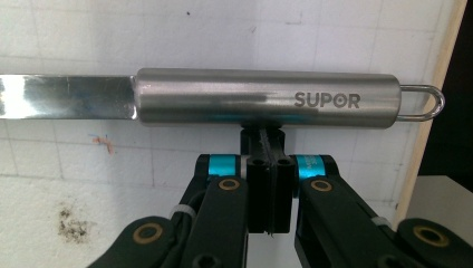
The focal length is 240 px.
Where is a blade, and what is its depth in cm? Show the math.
Pixel: (38, 97)
Edges: (68, 76), (68, 117)
Size in the image = 117 − 76 = 41 px
Physical size ≈ 1.6 cm
Depth = focal length × physical size / size in the image = 240 × 1.6 / 41 = 9.4 cm
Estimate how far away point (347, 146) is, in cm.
11.3
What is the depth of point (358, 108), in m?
0.094
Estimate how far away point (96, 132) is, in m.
0.117
